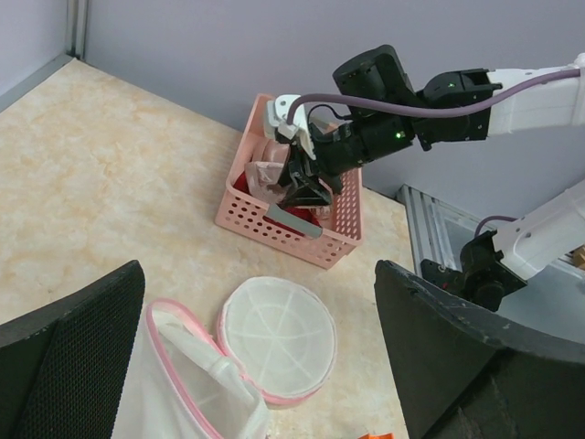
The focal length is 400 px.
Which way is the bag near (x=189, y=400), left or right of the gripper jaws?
Left
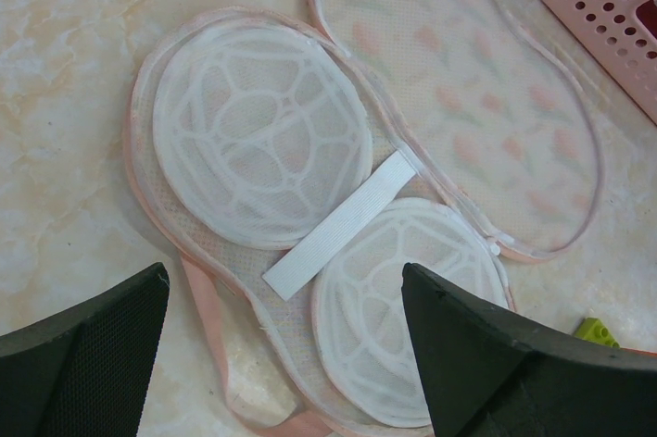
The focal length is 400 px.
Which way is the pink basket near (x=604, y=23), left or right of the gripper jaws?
Right
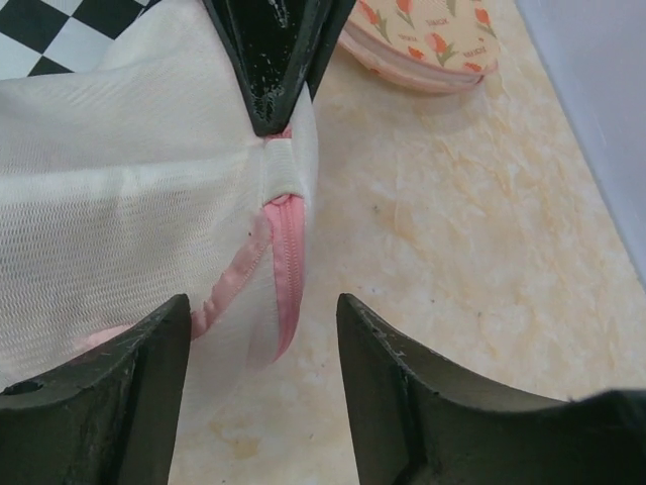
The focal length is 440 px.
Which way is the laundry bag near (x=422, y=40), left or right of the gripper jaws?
Right
